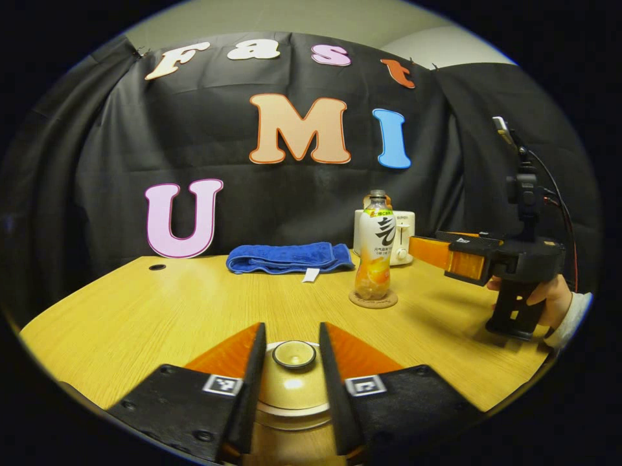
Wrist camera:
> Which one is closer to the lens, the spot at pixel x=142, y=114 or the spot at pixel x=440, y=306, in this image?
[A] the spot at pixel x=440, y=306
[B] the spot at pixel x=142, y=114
[A] the spot at pixel x=440, y=306
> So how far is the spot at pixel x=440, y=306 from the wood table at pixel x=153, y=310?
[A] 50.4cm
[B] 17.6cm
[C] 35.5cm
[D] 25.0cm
[A] 50.4cm
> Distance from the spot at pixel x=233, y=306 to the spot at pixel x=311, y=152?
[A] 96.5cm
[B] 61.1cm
[B] 61.1cm
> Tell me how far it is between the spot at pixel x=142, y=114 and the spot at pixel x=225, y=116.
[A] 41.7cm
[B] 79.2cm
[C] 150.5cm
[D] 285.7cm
[A] 41.7cm
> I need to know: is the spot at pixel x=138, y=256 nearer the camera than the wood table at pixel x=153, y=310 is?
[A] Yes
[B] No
[B] No
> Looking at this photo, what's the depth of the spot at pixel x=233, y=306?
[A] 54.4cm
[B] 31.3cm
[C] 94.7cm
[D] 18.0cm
[B] 31.3cm
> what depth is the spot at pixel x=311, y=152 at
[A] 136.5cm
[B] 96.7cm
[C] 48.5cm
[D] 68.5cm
[D] 68.5cm
